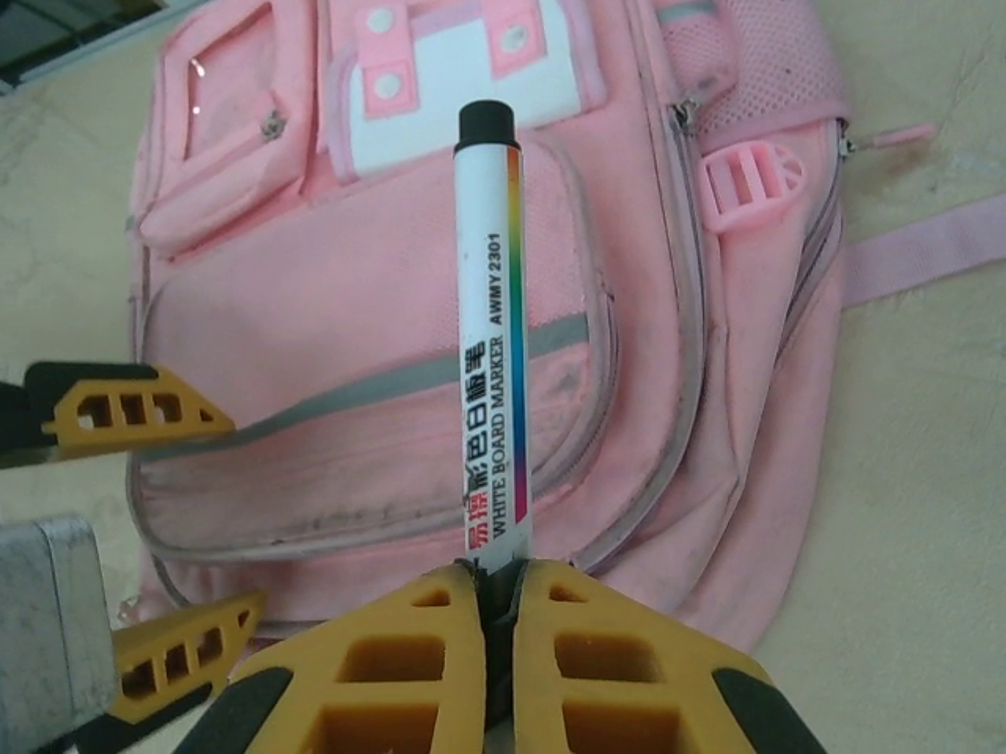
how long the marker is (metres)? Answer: 0.069 metres
